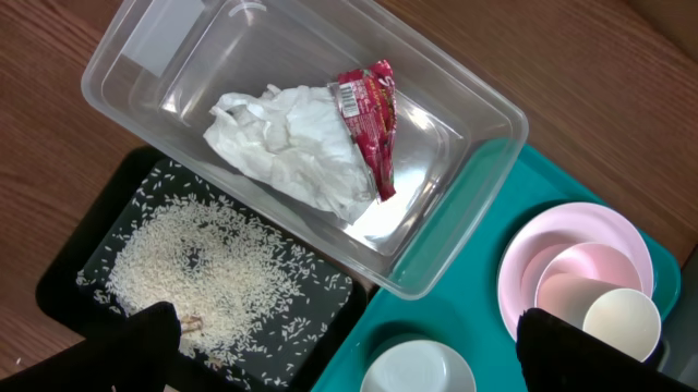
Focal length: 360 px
To centre the white cup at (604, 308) in a zoomed-in view, which direction should the view window pan, right or left?
Right.
The black tray at (69, 305) would end up on which side, right or left, if the picture were turned through 360°?
Left.
